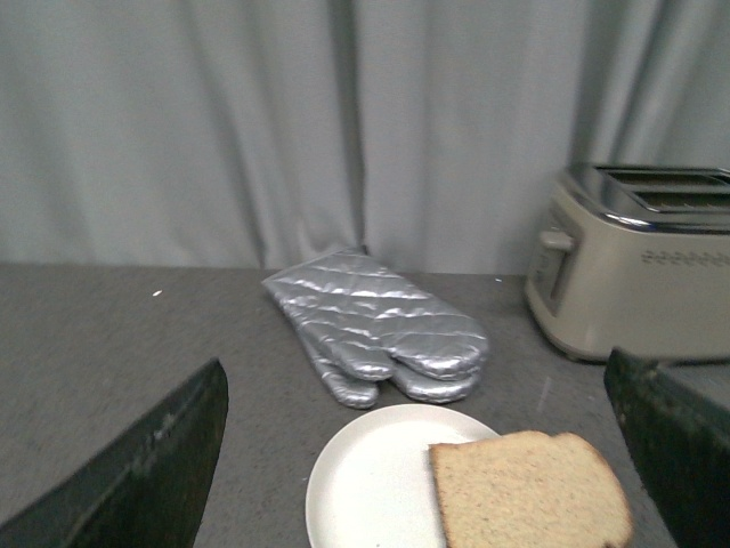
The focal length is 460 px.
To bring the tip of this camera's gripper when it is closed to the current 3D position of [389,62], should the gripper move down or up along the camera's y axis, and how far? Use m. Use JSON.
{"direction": "up", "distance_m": 0.261}

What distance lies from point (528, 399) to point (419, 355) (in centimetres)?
12.5

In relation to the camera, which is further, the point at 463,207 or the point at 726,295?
the point at 463,207

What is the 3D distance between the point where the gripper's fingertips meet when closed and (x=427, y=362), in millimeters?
367

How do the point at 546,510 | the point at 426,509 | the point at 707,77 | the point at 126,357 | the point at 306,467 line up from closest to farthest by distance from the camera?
the point at 546,510 → the point at 426,509 → the point at 306,467 → the point at 126,357 → the point at 707,77

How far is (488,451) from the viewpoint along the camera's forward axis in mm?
388

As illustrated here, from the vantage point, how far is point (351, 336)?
0.492 metres

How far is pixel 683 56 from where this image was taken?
522mm

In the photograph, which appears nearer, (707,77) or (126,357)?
(126,357)

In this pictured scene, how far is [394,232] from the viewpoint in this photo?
63.0 centimetres

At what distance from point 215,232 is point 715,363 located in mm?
654

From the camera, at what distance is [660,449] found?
0.270 feet

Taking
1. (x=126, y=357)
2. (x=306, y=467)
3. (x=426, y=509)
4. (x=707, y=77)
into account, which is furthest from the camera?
(x=707, y=77)

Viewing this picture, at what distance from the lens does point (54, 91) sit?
1.787 ft

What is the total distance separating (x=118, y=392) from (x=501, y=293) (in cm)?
48.4

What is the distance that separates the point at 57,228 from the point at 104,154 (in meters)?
0.149

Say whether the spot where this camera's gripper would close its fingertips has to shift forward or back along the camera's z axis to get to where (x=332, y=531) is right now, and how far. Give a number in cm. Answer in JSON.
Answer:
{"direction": "forward", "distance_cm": 24.8}

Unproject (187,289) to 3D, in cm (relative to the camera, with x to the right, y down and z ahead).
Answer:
(-24.4, 1.2, 62.6)

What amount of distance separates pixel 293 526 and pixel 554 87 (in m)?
0.525

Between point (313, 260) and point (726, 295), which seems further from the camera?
point (313, 260)

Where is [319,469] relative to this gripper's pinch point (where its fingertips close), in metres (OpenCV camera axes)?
(-0.048, 0.141, 0.281)

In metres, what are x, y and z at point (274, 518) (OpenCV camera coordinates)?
(-0.072, 0.189, 0.359)

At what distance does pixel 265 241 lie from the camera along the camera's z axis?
0.661m

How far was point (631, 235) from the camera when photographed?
1.375 ft

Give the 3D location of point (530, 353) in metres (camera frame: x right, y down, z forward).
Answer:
(0.196, 0.085, 0.534)

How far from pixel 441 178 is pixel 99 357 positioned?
0.464m

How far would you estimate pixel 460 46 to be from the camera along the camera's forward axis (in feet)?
1.683
